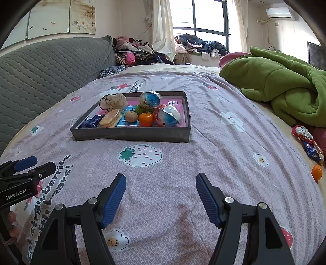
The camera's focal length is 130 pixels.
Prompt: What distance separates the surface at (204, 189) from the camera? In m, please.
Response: around 0.094 metres

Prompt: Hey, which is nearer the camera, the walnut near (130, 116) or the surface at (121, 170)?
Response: the surface at (121, 170)

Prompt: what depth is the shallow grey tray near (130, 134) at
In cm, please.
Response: around 25.3 centimetres

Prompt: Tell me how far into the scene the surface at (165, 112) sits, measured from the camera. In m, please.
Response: around 0.248 metres

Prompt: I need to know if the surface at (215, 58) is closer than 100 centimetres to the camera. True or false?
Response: false

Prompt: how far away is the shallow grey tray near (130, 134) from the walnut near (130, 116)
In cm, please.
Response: around 6.5 centimetres

